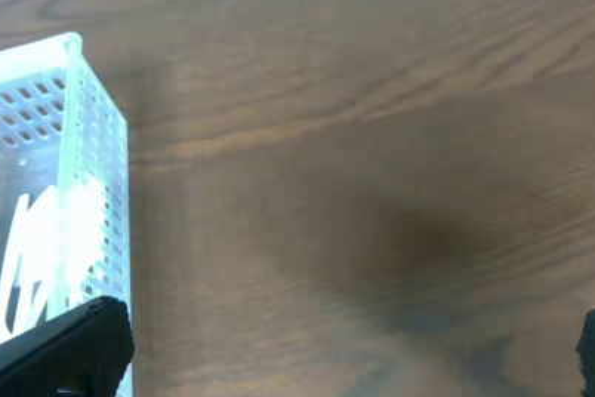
From the jaws, how far left or right is the white perforated container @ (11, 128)? [cm] -> About 27 centimeters to the left.
how far forward along the gripper's axis is the white perforated container relative to the finger tips
[cm] -> 28 centimeters or so.
